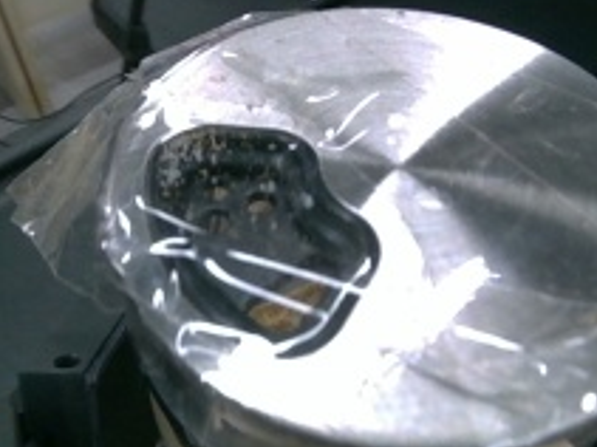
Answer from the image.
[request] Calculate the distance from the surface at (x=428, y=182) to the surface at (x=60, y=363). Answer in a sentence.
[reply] It's about 5 cm.
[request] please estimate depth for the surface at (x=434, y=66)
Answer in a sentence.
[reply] Its depth is about 9 cm.
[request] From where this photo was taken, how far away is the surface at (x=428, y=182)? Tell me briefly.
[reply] Estimated at 7 cm.
